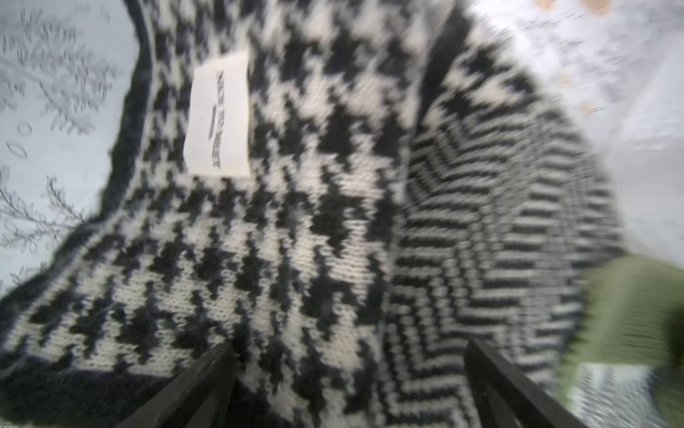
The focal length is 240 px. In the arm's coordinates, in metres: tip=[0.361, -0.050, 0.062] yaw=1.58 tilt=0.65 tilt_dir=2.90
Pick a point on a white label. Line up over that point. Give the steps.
White label: at (218, 115)
Where the gripper would land: (346, 352)
Error right in the image ≈ -0.056 m
Error up in the image ≈ 0.093 m
Image right, in the arm's axes = (cos(yaw), sin(yaw)) = (cos(1.58), sin(1.58)) = (-0.009, 1.000)
Image up, in the arm's axes = (-sin(yaw), cos(yaw)) = (-1.000, -0.009)
Move = error right × image right + error up × image up = -0.056 × (-0.009, 1.000) + 0.093 × (-1.000, -0.009) = (-0.092, -0.057) m
Target = tip + move = (0.361, -0.050) + (-0.092, -0.057) = (0.269, -0.107) m
Distance to move = √((-0.092)² + (-0.057)²) = 0.108 m
Lined up before the move (within 0.02 m)? 0.108 ≥ 0.02, so no
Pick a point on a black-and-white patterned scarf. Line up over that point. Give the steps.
Black-and-white patterned scarf: at (296, 222)
Where the gripper would land: (346, 352)
Error right in the image ≈ -0.021 m
Error up in the image ≈ 0.046 m
Image right, in the arm's axes = (cos(yaw), sin(yaw)) = (cos(1.58), sin(1.58)) = (-0.009, 1.000)
Image up, in the arm's axes = (-sin(yaw), cos(yaw)) = (-1.000, -0.009)
Move = error right × image right + error up × image up = -0.021 × (-0.009, 1.000) + 0.046 × (-1.000, -0.009) = (-0.046, -0.021) m
Target = tip + move = (0.361, -0.050) + (-0.046, -0.021) = (0.315, -0.071) m
Distance to move = √((-0.046)² + (-0.021)²) = 0.051 m
Lined up before the move (within 0.02 m)? 0.051 ≥ 0.02, so no
